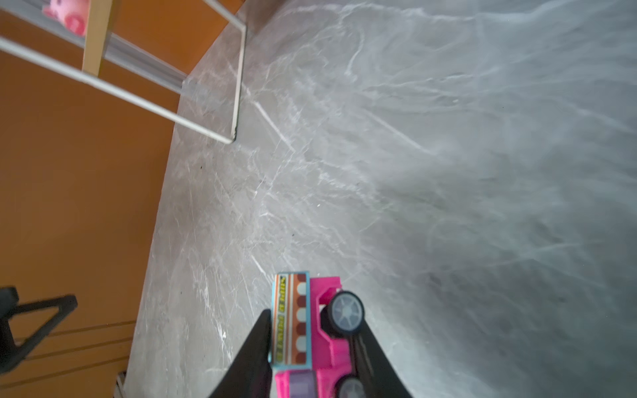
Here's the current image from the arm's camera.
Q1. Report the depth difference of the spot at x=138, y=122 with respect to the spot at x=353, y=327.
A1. The distance from the camera to the spot at x=138, y=122 minus the distance to the spot at x=353, y=327 comes out to 52.9 cm.

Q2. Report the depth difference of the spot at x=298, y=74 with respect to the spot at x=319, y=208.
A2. The distance from the camera to the spot at x=298, y=74 minus the distance to the spot at x=319, y=208 comes out to 5.9 cm.

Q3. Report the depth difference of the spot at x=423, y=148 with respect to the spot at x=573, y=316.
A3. The distance from the camera to the spot at x=423, y=148 minus the distance to the spot at x=573, y=316 comes out to 5.2 cm.

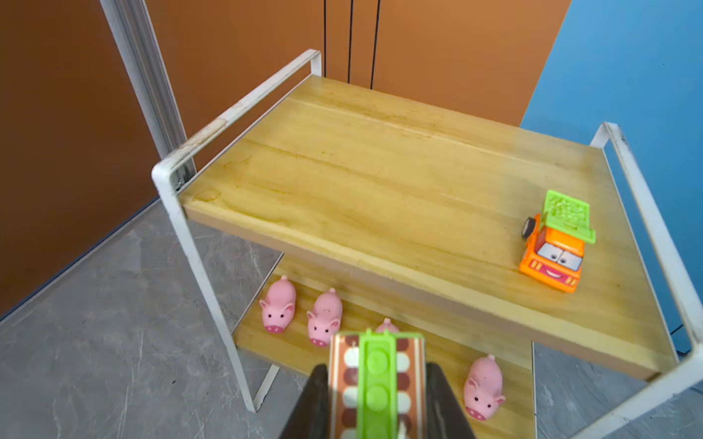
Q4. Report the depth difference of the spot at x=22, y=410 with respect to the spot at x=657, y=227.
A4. The distance from the camera to the spot at x=22, y=410 minus the distance to the spot at x=657, y=227 comes out to 26.6 cm.

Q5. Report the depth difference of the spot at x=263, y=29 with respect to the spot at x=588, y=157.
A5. The distance from the camera to the spot at x=263, y=29 minus the distance to the spot at x=588, y=157 comes out to 19.8 cm.

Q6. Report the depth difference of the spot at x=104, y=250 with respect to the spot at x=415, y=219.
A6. The distance from the camera to the spot at x=104, y=250 minus the distance to the spot at x=415, y=219 comes out to 39.0 cm.

